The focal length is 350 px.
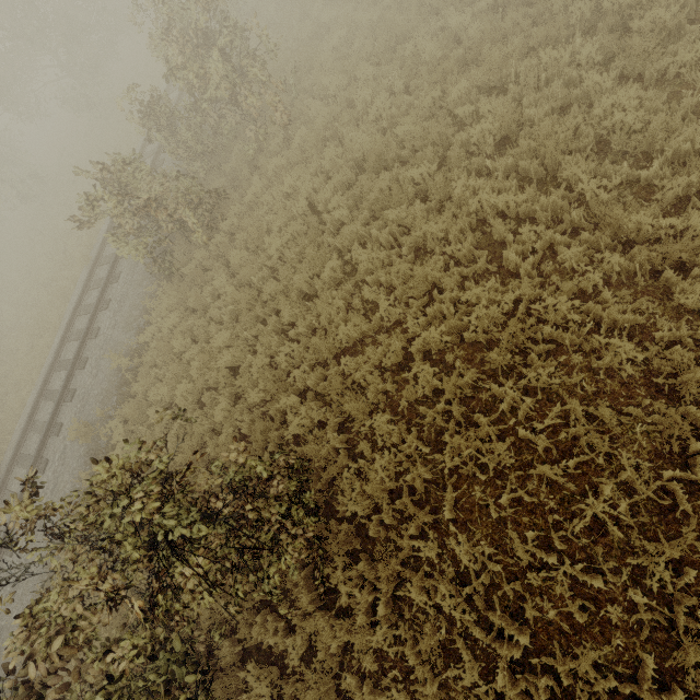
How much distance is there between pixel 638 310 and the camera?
16.2 ft

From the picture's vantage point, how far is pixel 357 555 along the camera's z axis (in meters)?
5.66

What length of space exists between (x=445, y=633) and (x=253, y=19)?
14315mm

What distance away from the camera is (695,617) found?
372 centimetres

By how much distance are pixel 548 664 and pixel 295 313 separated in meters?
6.98

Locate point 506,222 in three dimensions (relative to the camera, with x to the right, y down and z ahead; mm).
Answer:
(2712, -2201, 6047)

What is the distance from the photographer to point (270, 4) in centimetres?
1412

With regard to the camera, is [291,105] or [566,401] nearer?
[566,401]

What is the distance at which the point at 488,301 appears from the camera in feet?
19.1

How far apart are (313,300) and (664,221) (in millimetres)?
5974

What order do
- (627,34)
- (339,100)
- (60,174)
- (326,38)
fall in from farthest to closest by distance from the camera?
(60,174)
(326,38)
(339,100)
(627,34)

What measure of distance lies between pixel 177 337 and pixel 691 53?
11.3m

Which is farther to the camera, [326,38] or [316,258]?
[326,38]

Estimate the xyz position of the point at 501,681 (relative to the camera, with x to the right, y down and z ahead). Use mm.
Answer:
(1765, 3868, 4078)

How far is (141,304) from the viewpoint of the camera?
11188 mm

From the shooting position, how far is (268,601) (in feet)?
20.1

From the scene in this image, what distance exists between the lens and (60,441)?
10164 mm

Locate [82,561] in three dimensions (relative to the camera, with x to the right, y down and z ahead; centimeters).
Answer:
(-244, 193, 320)

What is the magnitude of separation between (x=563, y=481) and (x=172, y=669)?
5.52 m

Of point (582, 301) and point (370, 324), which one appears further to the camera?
point (370, 324)

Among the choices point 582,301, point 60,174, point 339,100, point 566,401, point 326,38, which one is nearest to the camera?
point 566,401

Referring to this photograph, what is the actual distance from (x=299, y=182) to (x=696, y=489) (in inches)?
382

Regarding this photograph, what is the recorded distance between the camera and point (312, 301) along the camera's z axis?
8.13 metres
